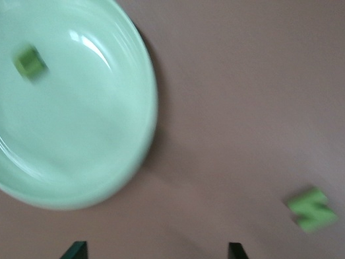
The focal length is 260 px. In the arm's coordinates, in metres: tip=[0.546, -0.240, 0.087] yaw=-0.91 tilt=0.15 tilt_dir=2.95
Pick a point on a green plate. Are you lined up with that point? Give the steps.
Green plate: at (92, 132)
Spot straight below the gripper: (173, 206)
Offset right in the picture ≈ -0.075 m
Offset up in the picture ≈ 0.075 m
Picture right, in the arm's axes = (cos(yaw), sin(yaw)) = (cos(-0.91), sin(-0.91)) = (0.614, -0.790)
Picture up, in the arm's axes = (-sin(yaw), cos(yaw)) = (0.790, 0.614)
Move = offset right · picture right + offset up · picture up = -0.075 · (0.614, -0.790) + 0.075 · (0.790, 0.614) = (0.013, 0.105) m
Goal = tip + move = (0.546, -0.240) + (0.013, 0.105) = (0.559, -0.135) m
Distance to move = √(0.013² + 0.105²) = 0.106 m
Lined up (within 0.02 m)? 0.106 ≥ 0.02, so no
